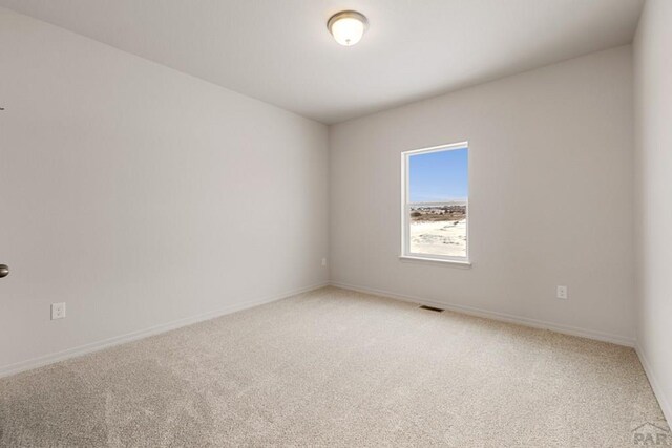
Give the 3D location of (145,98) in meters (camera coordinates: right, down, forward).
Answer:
(-1.71, -1.13, 2.84)

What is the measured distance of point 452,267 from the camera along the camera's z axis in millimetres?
3604

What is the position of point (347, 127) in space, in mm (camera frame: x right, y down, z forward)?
(160, -1406, 4598)

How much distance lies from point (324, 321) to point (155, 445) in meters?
1.89

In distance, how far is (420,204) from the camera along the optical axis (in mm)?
4004

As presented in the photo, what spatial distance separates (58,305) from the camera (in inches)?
93.1

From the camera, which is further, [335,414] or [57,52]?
[57,52]

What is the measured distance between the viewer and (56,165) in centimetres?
235

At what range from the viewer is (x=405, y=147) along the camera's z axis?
396 centimetres

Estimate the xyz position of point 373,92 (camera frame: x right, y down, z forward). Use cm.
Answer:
(42, -149, 358)

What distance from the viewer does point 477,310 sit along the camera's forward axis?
3.40m

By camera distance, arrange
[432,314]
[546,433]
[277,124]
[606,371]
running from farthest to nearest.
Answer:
[277,124] > [432,314] > [606,371] > [546,433]

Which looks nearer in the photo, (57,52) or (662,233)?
(662,233)

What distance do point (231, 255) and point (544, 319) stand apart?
3244 mm

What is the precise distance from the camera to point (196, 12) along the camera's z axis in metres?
2.21

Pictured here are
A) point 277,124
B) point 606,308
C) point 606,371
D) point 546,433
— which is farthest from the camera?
point 277,124

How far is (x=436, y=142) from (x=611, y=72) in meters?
1.58

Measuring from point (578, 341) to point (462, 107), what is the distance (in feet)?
8.20

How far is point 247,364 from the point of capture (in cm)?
229

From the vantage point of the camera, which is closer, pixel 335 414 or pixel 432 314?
pixel 335 414

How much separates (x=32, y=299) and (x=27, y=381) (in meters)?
0.55

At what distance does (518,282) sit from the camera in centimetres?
313

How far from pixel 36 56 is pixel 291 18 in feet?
6.07
